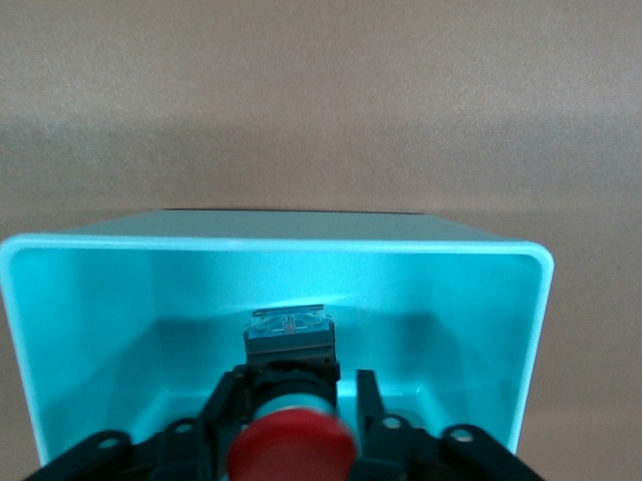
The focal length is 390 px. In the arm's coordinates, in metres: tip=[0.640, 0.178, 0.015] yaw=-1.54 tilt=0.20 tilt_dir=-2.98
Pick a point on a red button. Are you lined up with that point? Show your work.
Red button: pixel (292, 452)
Spot straight below the gripper: (301, 360)
Error right in the image ≈ 0.001 m
Error up in the image ≈ 0.028 m, ignoring height (the point only appears below the landing spot because of the viewpoint)
Image right, in the arm's axes = (cos(yaw), sin(yaw)) = (cos(-1.54), sin(-1.54)) = (0.031, -1.000)
Image up, in the arm's axes = (-sin(yaw), cos(yaw)) = (1.000, 0.031)
Move = error right · image right + error up · image up = 0.001 · (0.031, -1.000) + 0.028 · (1.000, 0.031) = (0.028, 0.000) m
Target = tip + move = (0.640, 0.178) + (0.028, 0.000) = (0.668, 0.178) m
Length of the move = √(0.028² + 0.000²) = 0.028 m
Lined up (within 0.02 m)? 0.028 ≥ 0.02, so no
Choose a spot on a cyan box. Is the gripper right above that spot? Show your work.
Cyan box: pixel (272, 244)
Spot straight below the gripper: (301, 360)
Error right in the image ≈ -0.003 m
Error up in the image ≈ 0.079 m
Image right, in the arm's axes = (cos(yaw), sin(yaw)) = (cos(-1.54), sin(-1.54)) = (0.031, -1.000)
Image up, in the arm's axes = (-sin(yaw), cos(yaw)) = (1.000, 0.031)
Move = error right · image right + error up · image up = -0.003 · (0.031, -1.000) + 0.079 · (1.000, 0.031) = (0.079, 0.005) m
Target = tip + move = (0.640, 0.178) + (0.079, 0.005) = (0.719, 0.183) m
Length of the move = √(0.079² + 0.005²) = 0.079 m
Lined up (within 0.02 m)? 0.079 ≥ 0.02, so no
